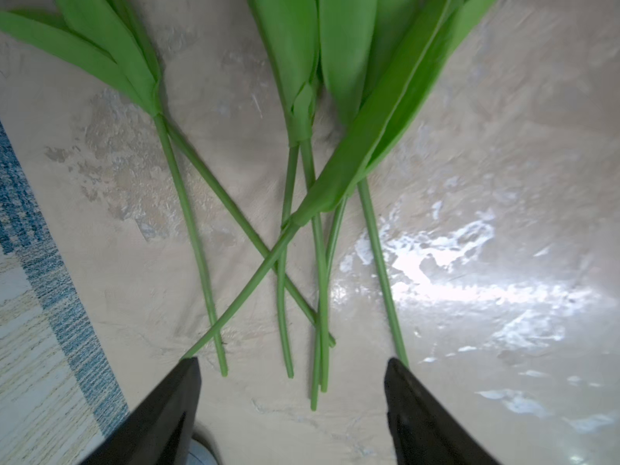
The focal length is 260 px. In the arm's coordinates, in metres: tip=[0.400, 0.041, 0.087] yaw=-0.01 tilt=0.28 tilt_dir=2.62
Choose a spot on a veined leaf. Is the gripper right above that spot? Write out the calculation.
Veined leaf: at (346, 16)
Spot straight below the gripper: (315, 272)
Offset right in the picture ~ 0.012 m
Offset up in the picture ~ 0.113 m
Picture right, in the arm's axes = (cos(yaw), sin(yaw)) = (cos(-0.01), sin(-0.01)) = (1.000, -0.010)
Picture up, in the arm's axes = (-sin(yaw), cos(yaw)) = (0.010, 1.000)
Move = offset right * picture right + offset up * picture up = 0.012 * (1.000, -0.010) + 0.113 * (0.010, 1.000) = (0.013, 0.113) m
Goal = tip + move = (0.400, 0.041) + (0.013, 0.113) = (0.413, 0.154) m
Length of the move = sqrt(0.013**2 + 0.113**2) = 0.114 m
Lined up (within 0.02 m)? 0.114 >= 0.02, so no
